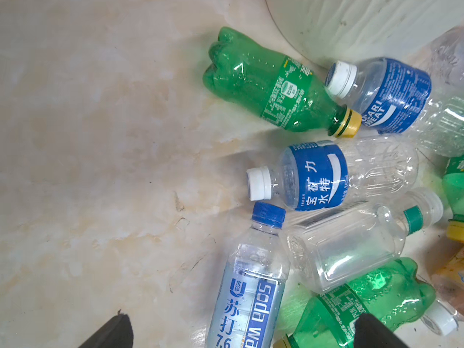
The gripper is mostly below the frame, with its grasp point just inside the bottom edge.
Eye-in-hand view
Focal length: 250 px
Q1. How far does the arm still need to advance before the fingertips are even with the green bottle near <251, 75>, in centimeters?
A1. 18.7

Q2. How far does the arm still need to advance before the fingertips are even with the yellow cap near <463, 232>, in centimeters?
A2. 14.8

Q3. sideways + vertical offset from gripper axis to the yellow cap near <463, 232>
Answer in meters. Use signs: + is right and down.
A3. [0.236, 0.066]

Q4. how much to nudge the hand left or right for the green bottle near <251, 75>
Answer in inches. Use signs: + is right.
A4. 0.5

